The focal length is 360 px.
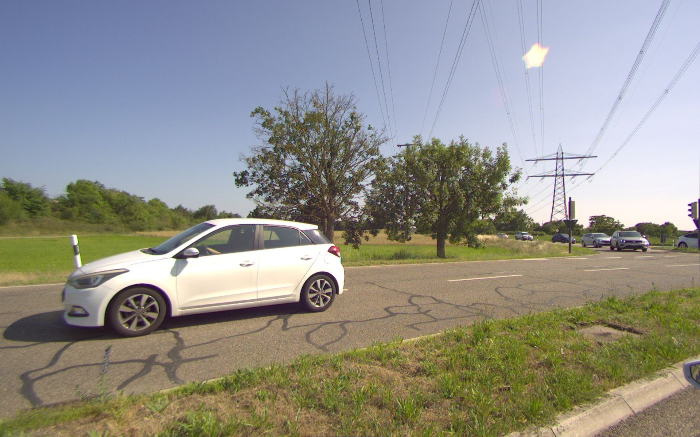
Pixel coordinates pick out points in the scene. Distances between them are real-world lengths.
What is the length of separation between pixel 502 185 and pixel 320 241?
497 inches

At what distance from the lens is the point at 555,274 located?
10349 mm

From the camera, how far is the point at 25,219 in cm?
5274

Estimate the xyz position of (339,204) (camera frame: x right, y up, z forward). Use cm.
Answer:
(-55, 69, 1551)

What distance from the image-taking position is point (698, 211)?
2672 cm

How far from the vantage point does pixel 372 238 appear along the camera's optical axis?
175ft

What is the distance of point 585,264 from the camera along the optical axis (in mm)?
13480

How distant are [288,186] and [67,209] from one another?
63.1 metres

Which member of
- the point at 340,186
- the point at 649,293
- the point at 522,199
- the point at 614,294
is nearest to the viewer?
the point at 649,293

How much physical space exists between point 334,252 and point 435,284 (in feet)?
11.1

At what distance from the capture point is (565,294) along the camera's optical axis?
7434mm

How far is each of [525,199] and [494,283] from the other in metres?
10.9

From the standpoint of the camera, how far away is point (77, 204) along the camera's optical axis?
207 ft

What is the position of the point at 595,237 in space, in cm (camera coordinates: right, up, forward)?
(2430, -155, 3590)

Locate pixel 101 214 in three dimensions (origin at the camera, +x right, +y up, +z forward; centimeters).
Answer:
(-4669, 125, 6680)

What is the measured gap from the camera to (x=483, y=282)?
883cm

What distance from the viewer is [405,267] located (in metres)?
11.2

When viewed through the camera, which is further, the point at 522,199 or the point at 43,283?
the point at 522,199

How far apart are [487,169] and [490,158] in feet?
5.62

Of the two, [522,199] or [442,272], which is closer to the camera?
[442,272]

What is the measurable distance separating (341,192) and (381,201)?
188cm

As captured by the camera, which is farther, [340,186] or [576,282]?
[340,186]

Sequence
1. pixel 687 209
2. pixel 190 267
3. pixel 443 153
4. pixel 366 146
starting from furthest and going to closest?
pixel 687 209, pixel 443 153, pixel 366 146, pixel 190 267
